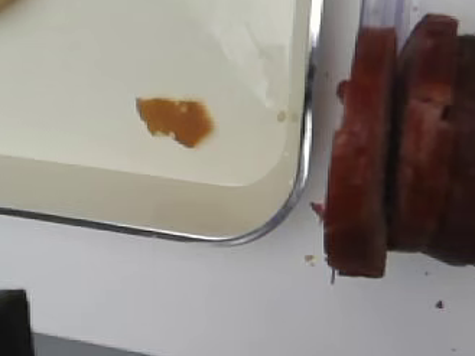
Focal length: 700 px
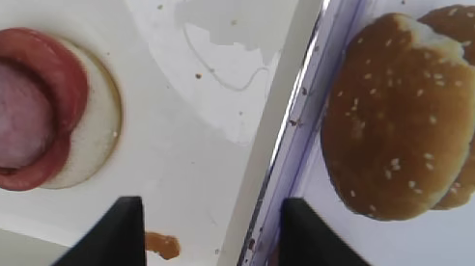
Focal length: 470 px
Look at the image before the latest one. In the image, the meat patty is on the right.
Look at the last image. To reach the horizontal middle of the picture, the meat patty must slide right.
